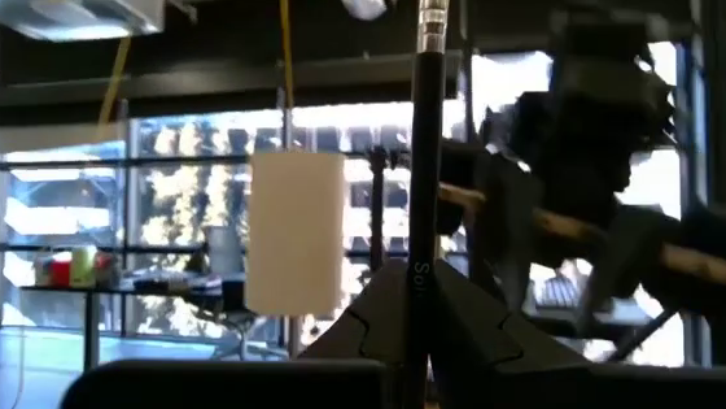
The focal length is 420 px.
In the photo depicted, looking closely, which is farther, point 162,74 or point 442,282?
point 162,74

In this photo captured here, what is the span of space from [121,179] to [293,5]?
2.14 m

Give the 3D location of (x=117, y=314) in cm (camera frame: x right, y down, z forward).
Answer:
(-214.3, 96.3, 368.9)

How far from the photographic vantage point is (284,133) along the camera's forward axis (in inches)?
130.11

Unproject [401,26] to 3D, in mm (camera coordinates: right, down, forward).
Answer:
(280, -1295, 3043)

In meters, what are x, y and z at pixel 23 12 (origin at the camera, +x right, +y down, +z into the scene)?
(-2.431, -1.377, 3.043)

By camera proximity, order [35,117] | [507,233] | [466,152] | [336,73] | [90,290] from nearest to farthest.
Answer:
[507,233] → [466,152] → [90,290] → [336,73] → [35,117]

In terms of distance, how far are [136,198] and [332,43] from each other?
2.19 m

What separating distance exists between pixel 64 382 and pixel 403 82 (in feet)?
10.29

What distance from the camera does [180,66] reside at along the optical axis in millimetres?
3494

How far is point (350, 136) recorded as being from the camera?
10.503 ft

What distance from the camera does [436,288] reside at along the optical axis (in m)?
0.09

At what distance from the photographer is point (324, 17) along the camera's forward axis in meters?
3.18

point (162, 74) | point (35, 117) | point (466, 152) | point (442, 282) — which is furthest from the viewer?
point (35, 117)

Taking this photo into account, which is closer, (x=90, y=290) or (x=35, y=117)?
(x=90, y=290)

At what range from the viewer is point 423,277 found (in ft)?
0.30

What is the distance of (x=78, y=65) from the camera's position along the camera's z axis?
362.2 centimetres

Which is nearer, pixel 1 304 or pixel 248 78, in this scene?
pixel 248 78

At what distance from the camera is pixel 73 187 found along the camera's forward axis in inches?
150.85

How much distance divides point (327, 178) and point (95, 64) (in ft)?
12.69

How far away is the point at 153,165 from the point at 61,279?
63.54 inches

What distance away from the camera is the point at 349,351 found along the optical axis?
0.06 m

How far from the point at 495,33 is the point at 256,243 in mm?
2812
